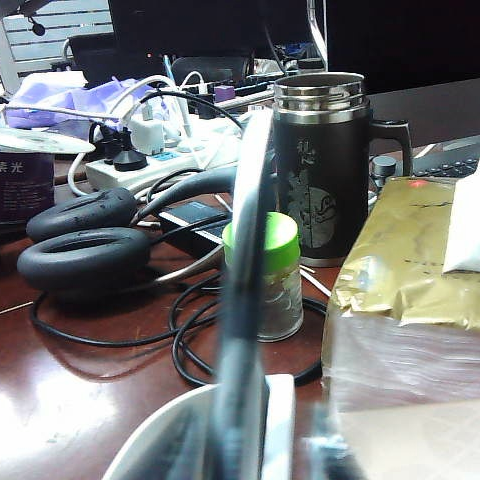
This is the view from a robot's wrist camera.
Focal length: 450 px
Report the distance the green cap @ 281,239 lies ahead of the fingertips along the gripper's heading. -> Roughly 185 mm
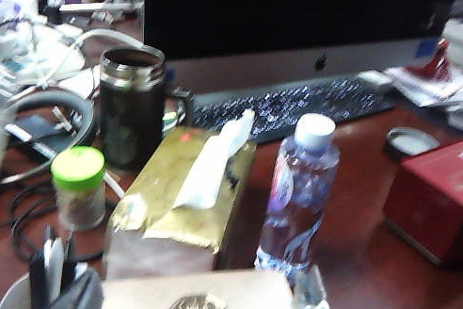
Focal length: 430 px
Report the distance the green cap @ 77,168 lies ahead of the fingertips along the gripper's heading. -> Roughly 284 mm
